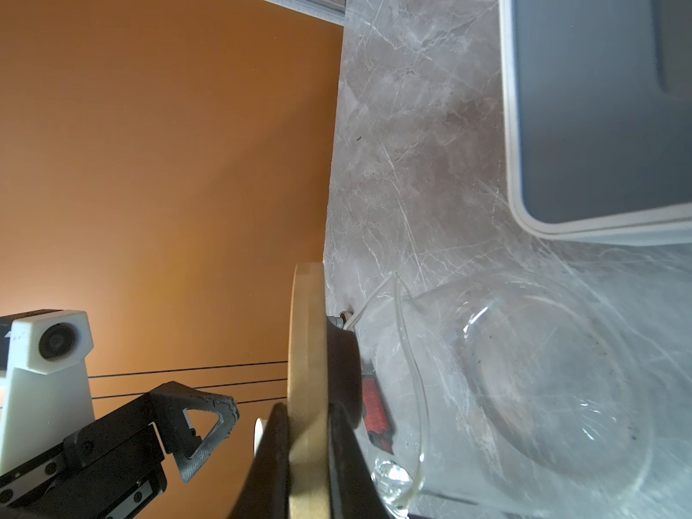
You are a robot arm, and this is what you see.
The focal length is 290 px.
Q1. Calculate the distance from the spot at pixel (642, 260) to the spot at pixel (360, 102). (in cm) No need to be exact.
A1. 34 cm.

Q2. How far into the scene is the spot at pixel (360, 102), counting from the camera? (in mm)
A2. 395 mm.

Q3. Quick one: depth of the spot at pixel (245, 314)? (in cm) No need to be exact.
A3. 53 cm.

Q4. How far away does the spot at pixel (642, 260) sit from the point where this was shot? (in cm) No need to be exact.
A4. 15 cm.

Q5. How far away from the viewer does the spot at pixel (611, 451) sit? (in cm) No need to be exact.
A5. 16 cm.

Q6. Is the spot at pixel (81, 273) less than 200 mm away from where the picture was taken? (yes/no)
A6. No.

